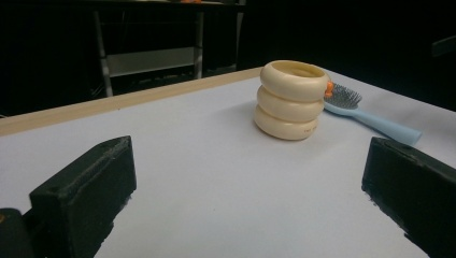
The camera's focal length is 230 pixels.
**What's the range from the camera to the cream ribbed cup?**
It's 31.4 centimetres away.

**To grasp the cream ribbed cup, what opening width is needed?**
I'd estimate 9.8 centimetres.

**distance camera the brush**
It's 45.0 centimetres away.

